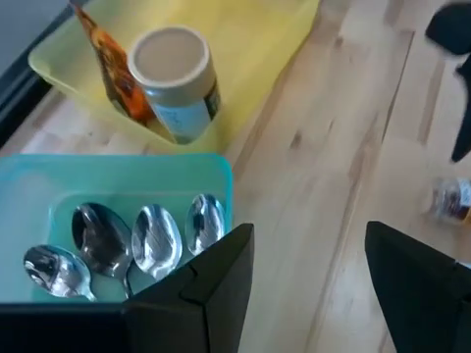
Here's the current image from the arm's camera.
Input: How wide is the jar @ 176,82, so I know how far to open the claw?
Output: That'd be about 5.4cm.
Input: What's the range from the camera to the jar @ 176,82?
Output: I'd say 21.9cm.
